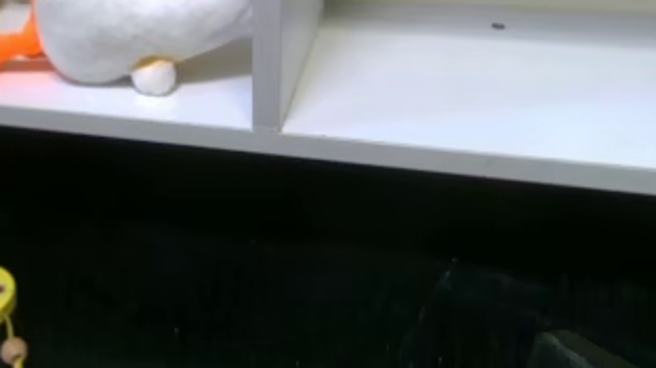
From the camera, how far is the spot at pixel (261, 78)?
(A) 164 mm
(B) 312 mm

B

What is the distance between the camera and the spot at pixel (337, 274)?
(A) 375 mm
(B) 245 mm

A

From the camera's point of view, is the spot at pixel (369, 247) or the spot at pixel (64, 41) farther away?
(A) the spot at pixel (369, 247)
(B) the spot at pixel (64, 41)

A

